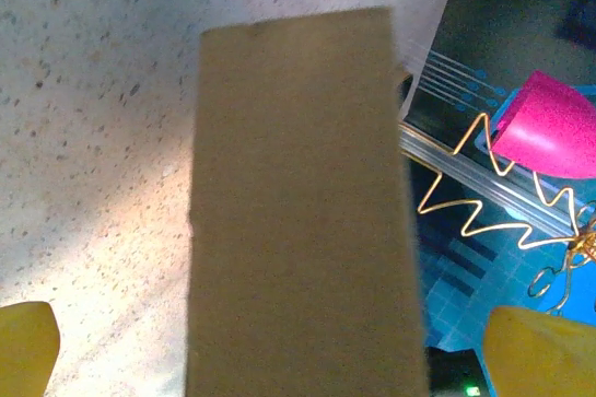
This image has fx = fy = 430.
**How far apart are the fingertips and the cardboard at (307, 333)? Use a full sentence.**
The gap from the gripper tips to the cardboard is around 9 mm.

